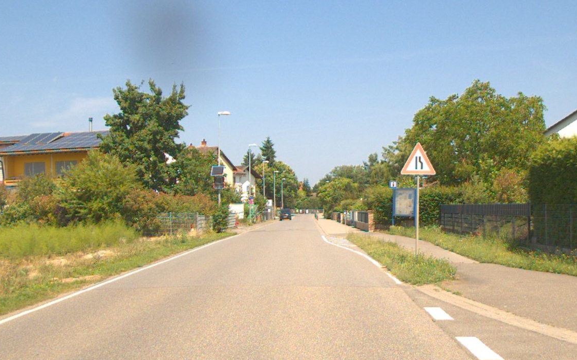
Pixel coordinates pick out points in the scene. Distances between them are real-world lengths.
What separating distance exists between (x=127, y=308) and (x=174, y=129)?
45.6m

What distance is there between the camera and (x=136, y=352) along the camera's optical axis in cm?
887

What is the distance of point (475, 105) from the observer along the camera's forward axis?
5447 centimetres

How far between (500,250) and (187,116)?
3447cm

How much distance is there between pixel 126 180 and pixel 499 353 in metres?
40.0

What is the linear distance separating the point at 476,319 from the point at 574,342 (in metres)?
2.04

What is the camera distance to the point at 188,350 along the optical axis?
8886 mm

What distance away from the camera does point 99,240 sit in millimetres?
38031

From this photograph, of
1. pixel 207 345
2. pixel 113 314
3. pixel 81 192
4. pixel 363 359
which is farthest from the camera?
pixel 81 192

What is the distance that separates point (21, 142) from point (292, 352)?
218 ft

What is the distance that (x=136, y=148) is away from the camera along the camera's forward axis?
5501 cm

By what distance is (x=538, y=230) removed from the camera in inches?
1063

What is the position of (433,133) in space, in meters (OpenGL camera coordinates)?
(9.71, 2.95, -54.99)

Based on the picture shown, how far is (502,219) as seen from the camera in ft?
105

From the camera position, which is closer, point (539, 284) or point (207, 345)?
point (207, 345)

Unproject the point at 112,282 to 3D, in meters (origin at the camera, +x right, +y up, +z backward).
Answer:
(-3.84, -2.14, -18.20)

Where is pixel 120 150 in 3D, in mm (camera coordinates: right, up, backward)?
(-10997, 1829, -54520)

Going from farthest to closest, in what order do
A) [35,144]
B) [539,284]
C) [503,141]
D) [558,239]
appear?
[35,144] > [503,141] > [558,239] > [539,284]

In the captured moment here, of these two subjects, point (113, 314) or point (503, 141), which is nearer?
point (113, 314)

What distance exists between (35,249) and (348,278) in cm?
1557

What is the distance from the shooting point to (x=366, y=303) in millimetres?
13454

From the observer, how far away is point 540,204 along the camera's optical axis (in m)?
26.8

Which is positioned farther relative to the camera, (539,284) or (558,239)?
(558,239)
